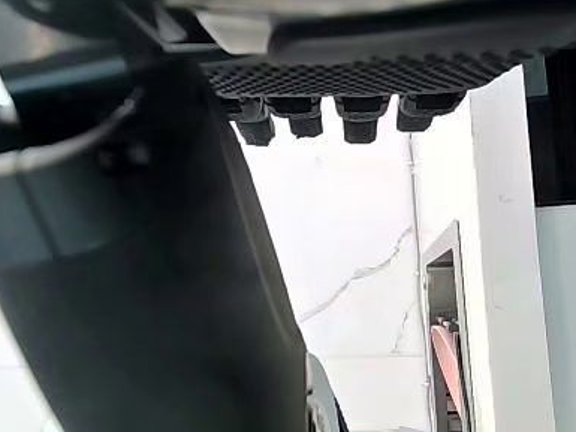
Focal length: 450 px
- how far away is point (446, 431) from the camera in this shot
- 0.626 metres.
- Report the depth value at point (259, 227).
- 0.067 metres.
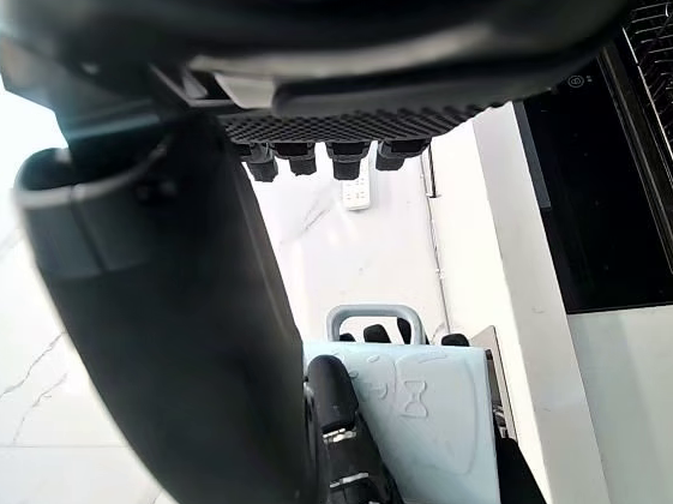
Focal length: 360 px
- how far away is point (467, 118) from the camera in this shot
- 0.073 metres.
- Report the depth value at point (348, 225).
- 0.966 metres.
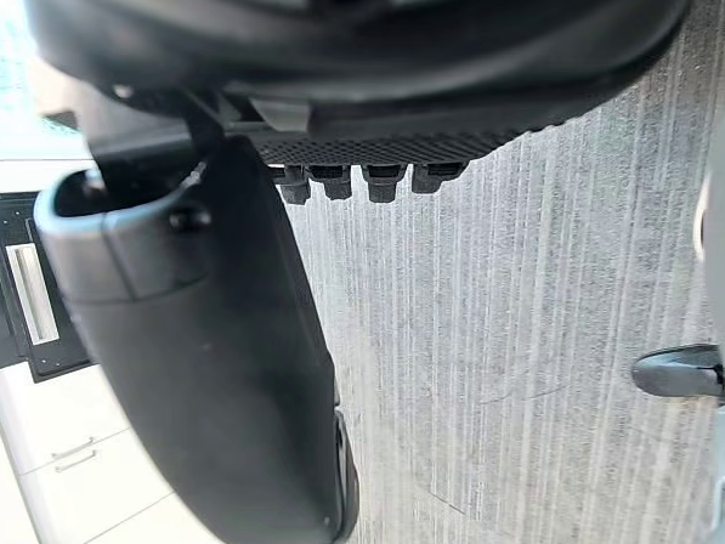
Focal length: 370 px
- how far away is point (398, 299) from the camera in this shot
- 0.853 metres.
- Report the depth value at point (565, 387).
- 0.637 metres.
